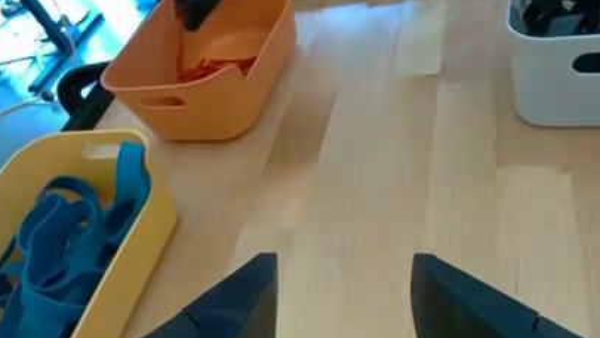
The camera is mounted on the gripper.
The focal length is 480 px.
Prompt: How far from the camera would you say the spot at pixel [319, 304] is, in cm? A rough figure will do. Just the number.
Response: 31

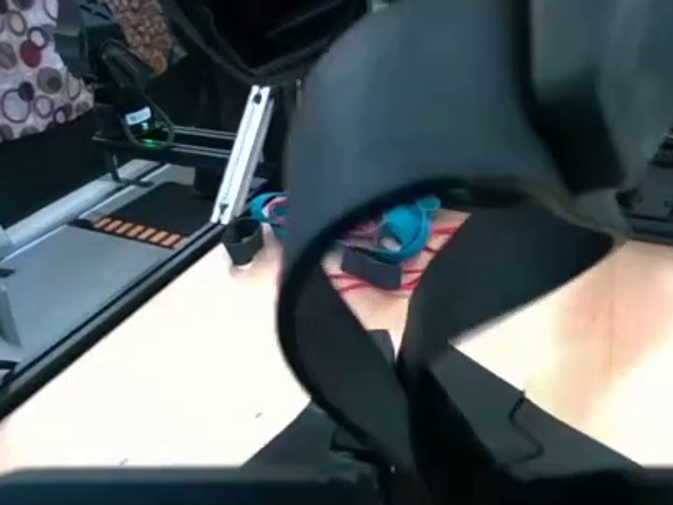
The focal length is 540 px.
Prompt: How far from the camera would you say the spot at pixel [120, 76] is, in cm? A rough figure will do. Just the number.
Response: 64

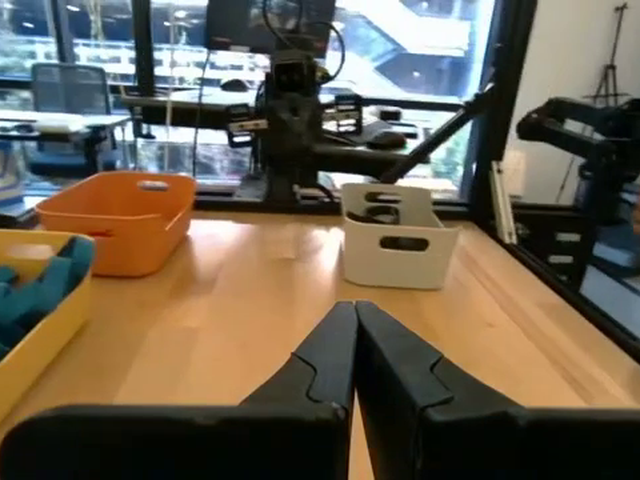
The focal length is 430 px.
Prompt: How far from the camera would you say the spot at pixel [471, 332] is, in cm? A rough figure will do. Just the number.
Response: 44

